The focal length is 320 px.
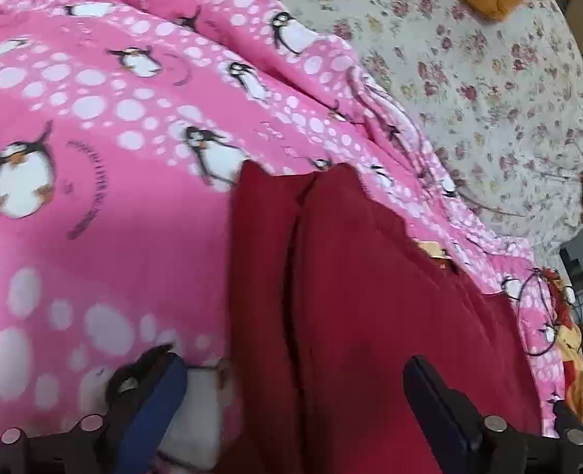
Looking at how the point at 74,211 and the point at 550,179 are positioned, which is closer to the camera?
the point at 74,211

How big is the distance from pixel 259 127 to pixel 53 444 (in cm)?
23.9

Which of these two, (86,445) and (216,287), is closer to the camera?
(86,445)

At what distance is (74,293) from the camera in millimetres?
90

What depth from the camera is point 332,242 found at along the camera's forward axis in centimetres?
15.1

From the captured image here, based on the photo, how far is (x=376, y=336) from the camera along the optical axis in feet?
0.434

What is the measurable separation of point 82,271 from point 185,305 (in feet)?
0.137

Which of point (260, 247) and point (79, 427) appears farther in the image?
point (260, 247)

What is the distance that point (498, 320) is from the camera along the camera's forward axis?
30.9 centimetres

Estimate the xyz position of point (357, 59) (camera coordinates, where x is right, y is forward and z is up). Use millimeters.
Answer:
(74, 321, 207)

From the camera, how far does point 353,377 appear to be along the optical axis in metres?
0.118

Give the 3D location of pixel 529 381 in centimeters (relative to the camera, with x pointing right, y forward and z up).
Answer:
(28.7, 27.3, -16.4)

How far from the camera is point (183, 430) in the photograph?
0.088 meters

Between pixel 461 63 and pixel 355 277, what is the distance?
457 mm

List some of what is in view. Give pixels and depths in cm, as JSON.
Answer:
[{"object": "pink penguin blanket", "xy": [39, 246], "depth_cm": 8.9}]

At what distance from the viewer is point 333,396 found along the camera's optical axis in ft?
0.365

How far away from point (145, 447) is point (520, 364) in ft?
1.306

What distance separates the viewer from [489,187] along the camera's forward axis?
48.7cm
